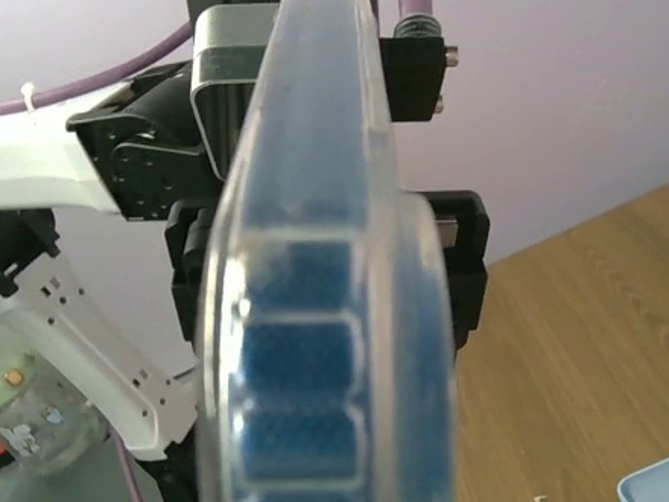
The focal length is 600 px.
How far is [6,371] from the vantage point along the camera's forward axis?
0.796 metres

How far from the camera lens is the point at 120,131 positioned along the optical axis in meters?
0.276

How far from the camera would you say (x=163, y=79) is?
0.304m

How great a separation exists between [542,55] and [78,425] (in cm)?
79.1

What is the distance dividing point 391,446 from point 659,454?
498mm

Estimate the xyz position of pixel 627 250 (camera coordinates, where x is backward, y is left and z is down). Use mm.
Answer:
(-674, -334, -1)

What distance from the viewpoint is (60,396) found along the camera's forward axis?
0.832 m

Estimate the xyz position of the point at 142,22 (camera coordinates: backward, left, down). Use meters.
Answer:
(-0.674, 0.215, -0.256)

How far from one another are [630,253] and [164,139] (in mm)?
575

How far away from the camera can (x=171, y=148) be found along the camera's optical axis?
261 millimetres

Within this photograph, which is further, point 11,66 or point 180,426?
point 11,66

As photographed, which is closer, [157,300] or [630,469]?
[630,469]

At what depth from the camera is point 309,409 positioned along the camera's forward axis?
0.053m

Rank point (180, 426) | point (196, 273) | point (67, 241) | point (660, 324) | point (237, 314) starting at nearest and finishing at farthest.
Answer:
point (237, 314) → point (196, 273) → point (180, 426) → point (660, 324) → point (67, 241)

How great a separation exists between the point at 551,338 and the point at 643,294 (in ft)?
0.340

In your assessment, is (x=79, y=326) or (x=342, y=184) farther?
(x=79, y=326)

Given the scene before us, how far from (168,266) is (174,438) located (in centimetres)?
35.8

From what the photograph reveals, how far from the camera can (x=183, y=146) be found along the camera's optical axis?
0.859 feet

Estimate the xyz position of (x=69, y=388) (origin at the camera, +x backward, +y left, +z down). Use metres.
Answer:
(-0.850, 0.382, 0.198)

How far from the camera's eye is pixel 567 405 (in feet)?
1.764

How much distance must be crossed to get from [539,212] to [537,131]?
111mm

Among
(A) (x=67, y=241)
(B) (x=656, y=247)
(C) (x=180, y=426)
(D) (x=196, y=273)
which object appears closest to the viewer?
(D) (x=196, y=273)

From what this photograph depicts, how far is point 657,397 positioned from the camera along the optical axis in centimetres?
50.0
